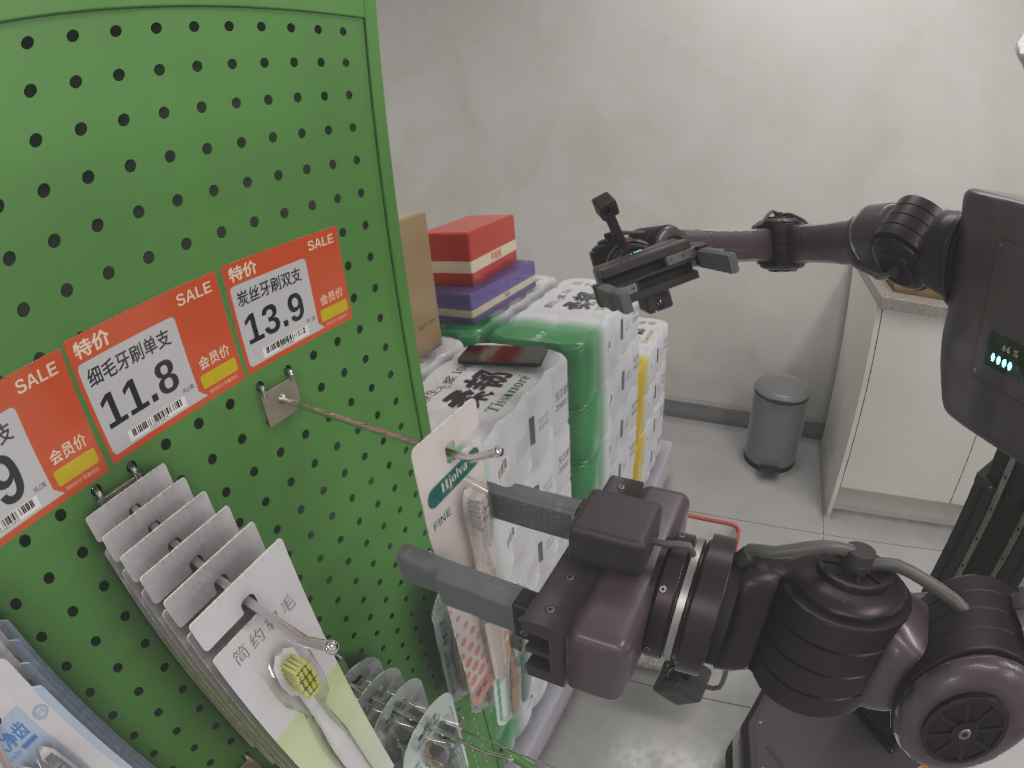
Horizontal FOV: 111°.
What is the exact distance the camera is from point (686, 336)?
7.781ft

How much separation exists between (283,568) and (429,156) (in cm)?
269.1

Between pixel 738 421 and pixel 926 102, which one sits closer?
pixel 926 102

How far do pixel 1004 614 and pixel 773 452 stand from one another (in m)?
2.10

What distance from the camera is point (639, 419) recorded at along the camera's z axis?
1.56m

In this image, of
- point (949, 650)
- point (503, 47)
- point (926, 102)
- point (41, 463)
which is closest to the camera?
point (949, 650)

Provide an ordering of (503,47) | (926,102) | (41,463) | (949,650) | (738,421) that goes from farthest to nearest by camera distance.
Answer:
(738,421)
(503,47)
(926,102)
(41,463)
(949,650)

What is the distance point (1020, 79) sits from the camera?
113.9cm

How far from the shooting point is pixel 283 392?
32.5 cm

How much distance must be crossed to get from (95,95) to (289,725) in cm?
32.3

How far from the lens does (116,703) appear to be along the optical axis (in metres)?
0.21

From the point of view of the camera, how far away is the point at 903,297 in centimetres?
133.8

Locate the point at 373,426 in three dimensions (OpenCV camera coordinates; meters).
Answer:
(-0.077, 0.024, 0.287)

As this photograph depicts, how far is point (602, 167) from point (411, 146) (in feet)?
3.44

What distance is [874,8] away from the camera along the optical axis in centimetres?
134.6

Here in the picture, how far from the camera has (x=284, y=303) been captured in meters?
0.32

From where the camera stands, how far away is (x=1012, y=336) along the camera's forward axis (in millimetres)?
374

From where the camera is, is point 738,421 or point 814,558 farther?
point 738,421

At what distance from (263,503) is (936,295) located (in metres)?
1.87

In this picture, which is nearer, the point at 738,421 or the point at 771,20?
the point at 771,20

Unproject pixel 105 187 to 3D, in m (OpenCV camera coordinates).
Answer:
(-0.200, -0.097, 0.194)

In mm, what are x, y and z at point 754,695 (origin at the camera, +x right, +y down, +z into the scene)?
(676, 869, 1188)

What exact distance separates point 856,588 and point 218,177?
37.8 cm
